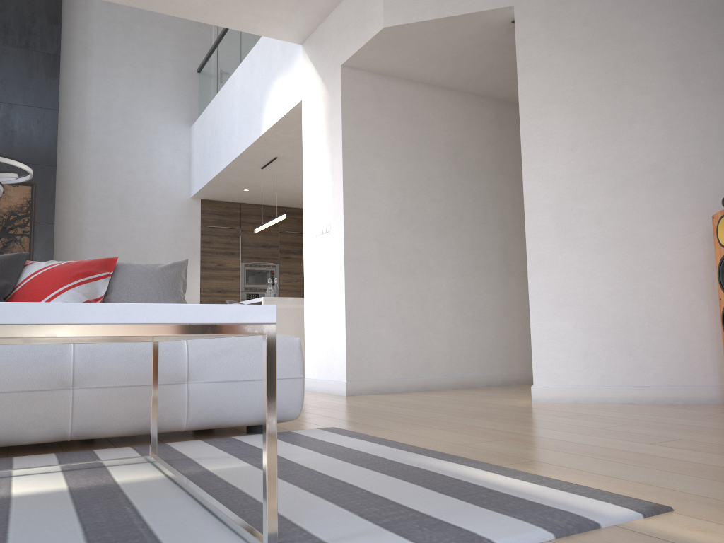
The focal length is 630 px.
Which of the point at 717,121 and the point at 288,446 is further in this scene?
the point at 717,121

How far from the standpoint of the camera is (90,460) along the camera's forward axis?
2.04m

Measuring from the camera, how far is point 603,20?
384cm

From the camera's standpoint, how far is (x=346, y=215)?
4699mm

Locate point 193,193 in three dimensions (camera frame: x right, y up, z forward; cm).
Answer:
(-238, 110, 885)

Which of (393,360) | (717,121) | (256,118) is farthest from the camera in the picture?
(256,118)

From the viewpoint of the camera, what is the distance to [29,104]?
25.7 feet

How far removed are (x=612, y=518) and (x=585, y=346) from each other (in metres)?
2.53

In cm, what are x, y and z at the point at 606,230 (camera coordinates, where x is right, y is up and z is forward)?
(145, 24, 371)

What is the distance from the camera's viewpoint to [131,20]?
8879 millimetres

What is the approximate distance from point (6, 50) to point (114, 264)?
6.23 metres

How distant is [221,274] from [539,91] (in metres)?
6.17

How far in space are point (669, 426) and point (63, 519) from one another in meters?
2.32

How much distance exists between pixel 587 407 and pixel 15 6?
8.23m

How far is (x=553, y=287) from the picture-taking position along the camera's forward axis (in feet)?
12.3

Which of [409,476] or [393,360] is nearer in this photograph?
[409,476]

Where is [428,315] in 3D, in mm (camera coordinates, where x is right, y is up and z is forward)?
(522, -349, 4948)

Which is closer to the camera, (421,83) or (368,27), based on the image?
(368,27)

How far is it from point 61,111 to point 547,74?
682 cm

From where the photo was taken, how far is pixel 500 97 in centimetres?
551

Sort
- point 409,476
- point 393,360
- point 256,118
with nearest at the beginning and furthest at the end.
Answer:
point 409,476
point 393,360
point 256,118

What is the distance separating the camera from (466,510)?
1341mm

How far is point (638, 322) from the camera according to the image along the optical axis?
3.61m
